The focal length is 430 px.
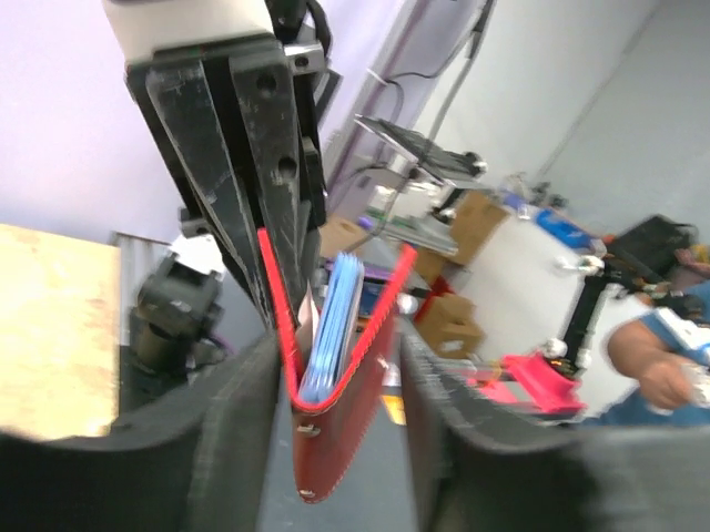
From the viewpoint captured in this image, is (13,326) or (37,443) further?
(13,326)

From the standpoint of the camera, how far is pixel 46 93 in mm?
570

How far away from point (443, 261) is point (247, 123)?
8.687ft

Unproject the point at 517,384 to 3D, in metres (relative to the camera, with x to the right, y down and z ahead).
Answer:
(0.336, 0.247, 0.931)

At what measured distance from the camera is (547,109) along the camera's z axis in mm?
2803

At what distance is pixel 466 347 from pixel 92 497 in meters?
2.885

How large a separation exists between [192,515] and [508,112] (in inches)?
117.69

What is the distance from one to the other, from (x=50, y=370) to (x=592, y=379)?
232.3cm

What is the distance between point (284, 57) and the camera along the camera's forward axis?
0.165m

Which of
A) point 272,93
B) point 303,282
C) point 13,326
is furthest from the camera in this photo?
point 13,326

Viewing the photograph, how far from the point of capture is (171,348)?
49.8cm

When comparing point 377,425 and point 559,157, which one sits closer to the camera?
point 377,425

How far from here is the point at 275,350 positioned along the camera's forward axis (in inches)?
5.20

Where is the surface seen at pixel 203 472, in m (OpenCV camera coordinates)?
(-0.027, 0.034, 0.072)

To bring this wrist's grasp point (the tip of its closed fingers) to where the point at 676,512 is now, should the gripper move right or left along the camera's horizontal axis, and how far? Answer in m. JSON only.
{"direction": "right", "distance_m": 0.030}

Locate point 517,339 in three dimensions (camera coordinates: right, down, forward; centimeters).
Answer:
(96.9, 43.8, 269.0)

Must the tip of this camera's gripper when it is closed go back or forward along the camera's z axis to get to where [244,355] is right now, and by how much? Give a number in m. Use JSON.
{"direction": "back", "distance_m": 0.031}

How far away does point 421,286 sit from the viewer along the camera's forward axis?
1192 mm

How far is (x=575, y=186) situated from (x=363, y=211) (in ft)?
7.737

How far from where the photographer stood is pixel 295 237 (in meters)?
0.182

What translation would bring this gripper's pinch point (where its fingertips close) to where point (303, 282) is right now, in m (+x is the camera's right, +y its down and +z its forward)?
(-0.018, -0.019, 0.047)

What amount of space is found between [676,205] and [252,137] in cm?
286.4

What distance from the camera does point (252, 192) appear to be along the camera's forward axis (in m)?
0.185

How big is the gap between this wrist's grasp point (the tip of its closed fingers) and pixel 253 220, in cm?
6.8

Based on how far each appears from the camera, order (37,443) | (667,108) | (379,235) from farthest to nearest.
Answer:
(667,108) > (379,235) > (37,443)

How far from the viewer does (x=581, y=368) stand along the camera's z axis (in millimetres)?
918

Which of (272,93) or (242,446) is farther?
(272,93)
